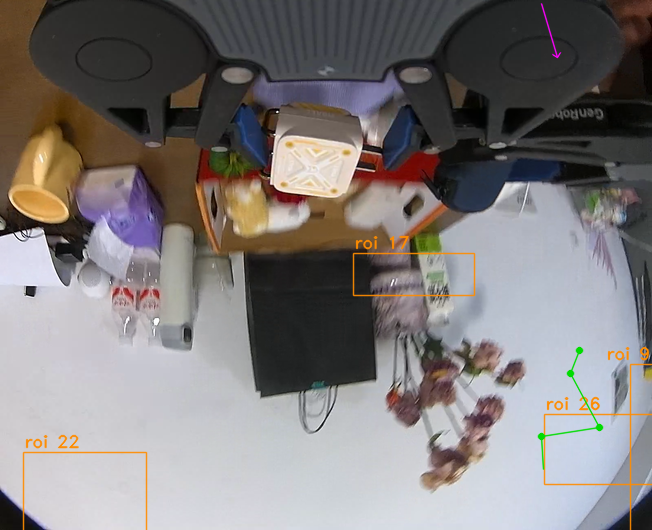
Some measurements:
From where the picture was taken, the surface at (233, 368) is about 58.4 centimeters away.
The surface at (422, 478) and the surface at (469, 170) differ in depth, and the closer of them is the surface at (469, 170).
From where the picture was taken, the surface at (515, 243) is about 102.4 centimeters away.
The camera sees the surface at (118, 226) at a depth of 33.4 centimeters.
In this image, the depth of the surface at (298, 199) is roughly 43.0 centimeters.
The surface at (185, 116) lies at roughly 8.8 centimeters from the camera.
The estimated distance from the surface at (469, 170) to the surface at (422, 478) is 50.4 centimeters.
